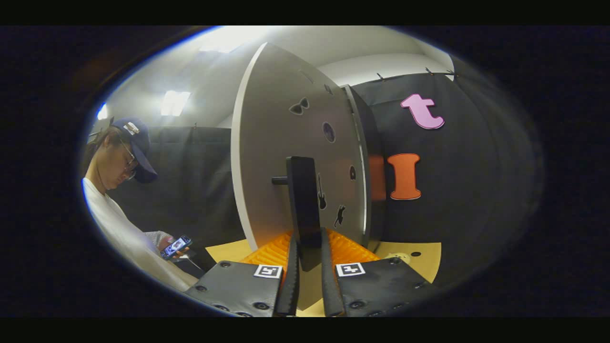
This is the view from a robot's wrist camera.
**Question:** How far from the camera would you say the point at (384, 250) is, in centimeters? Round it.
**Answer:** 57 centimeters

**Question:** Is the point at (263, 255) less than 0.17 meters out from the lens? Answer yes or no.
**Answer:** Yes

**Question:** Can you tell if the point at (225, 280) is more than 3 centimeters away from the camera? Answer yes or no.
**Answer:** Yes

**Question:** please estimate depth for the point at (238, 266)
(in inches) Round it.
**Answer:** 3 inches

